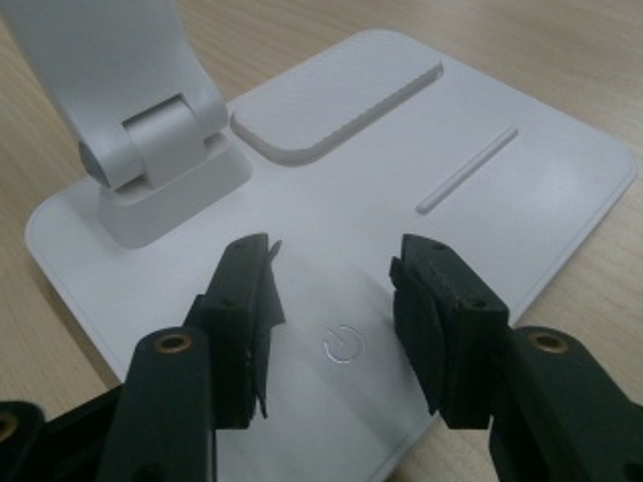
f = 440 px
Input: Is the camera closer to the point at [436, 57] than to the power symbol at pixel [343, 343]? True or false?
Output: False
Input: Depth-wise, the point at [373, 35] or the point at [633, 35]: which comes first?
Output: point at [373, 35]
Input: Quick one: depth of the point at [585, 115], in millimeters? A rough figure will do. Number only.
Output: 190
Input: Find the real distance, not the image one, between the power symbol at pixel [343, 343] and the point at [373, 35]. Use millimeters. A rough figure will do. Number only.
Output: 140
Input: What's the depth of the point at [621, 265] in this frame, in millimeters? A rough figure will do. Number only.
Output: 141
Input: Is the point at [146, 249] at less than 70 mm from the camera? True or false?
Output: False
Input: Say the depth of the point at [186, 85]. Use millimeters. A rough figure will do. Number only.
Output: 114
